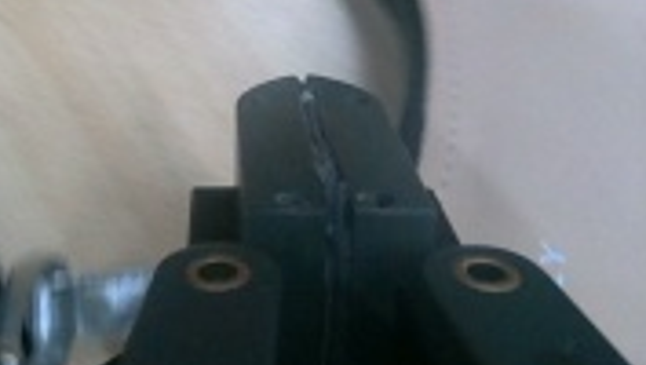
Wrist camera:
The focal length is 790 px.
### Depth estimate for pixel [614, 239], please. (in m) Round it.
0.16 m

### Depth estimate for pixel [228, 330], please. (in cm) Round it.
7 cm

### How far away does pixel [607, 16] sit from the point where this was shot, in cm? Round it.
16 cm

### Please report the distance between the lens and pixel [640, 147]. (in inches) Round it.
6 in

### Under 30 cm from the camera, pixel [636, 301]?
Yes

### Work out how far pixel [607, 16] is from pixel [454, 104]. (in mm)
37 mm

